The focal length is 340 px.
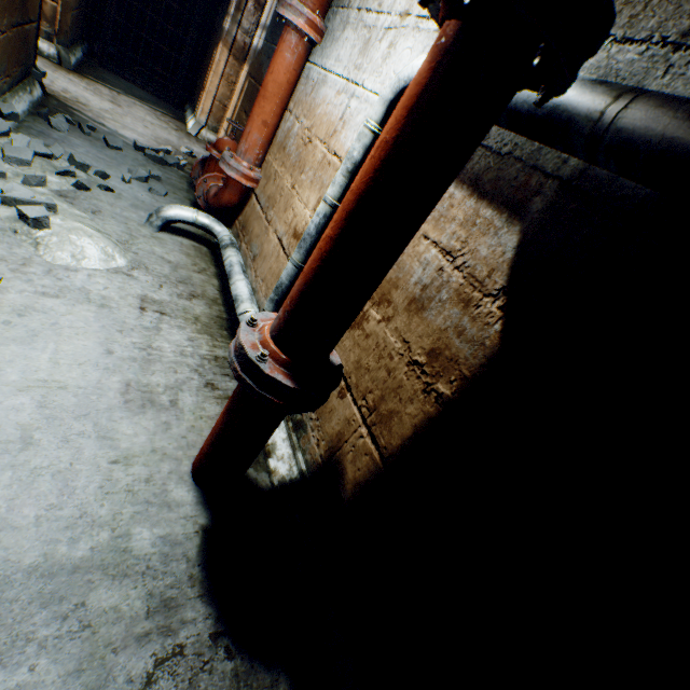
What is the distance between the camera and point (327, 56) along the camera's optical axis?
2223mm

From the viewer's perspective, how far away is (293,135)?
2418mm

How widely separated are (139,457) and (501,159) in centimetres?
172

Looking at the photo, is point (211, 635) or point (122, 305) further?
point (122, 305)

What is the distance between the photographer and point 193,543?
128 centimetres

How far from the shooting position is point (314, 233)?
162 cm

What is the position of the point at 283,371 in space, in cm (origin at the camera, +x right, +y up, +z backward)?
(-19, -8, -106)

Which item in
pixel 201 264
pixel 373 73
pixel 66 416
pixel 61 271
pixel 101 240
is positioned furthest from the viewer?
pixel 201 264

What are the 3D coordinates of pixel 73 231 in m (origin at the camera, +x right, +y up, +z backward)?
(-1.63, 0.68, -2.07)

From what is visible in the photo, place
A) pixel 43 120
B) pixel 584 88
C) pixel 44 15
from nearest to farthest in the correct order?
pixel 584 88 < pixel 43 120 < pixel 44 15

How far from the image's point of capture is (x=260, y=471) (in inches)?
65.2

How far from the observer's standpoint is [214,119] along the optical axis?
18.6 ft

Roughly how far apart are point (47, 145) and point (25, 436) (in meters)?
2.88

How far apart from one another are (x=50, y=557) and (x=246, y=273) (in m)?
1.87

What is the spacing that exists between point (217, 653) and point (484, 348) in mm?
1261

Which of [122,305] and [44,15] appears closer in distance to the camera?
[122,305]

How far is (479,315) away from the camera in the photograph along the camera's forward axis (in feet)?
3.43

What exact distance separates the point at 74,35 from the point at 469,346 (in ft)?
23.9

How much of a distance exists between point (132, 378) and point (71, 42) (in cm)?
612

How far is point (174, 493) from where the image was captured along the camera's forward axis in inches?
54.0

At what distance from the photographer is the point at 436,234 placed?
4.06 ft

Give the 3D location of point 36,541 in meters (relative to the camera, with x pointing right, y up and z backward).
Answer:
(-0.94, -0.60, -1.05)

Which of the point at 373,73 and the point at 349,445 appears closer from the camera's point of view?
the point at 349,445
